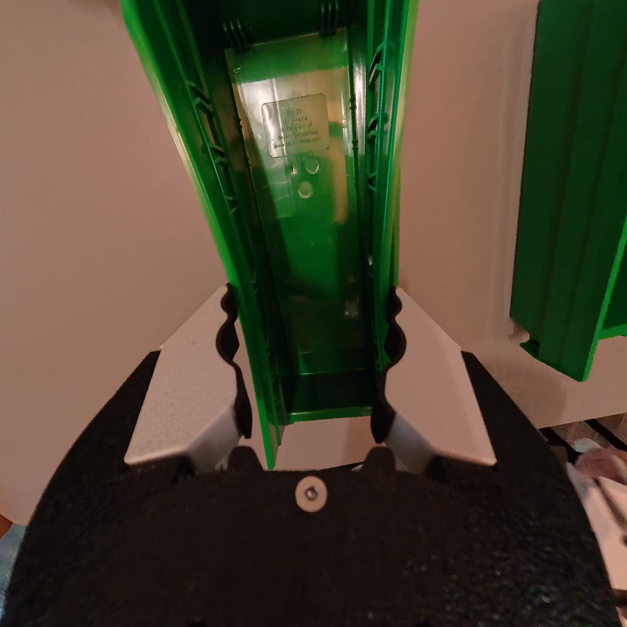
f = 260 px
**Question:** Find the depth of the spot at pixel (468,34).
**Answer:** 192 mm

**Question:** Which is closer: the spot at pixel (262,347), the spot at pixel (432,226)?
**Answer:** the spot at pixel (262,347)

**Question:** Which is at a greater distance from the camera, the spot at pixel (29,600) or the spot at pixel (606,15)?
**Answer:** the spot at pixel (606,15)

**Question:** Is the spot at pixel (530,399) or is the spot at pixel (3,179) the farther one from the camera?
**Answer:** the spot at pixel (530,399)

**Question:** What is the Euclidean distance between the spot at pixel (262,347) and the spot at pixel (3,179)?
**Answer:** 274 mm

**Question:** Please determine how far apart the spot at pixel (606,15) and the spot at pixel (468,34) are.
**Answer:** 76 mm

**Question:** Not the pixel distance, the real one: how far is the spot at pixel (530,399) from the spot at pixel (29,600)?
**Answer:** 477 mm

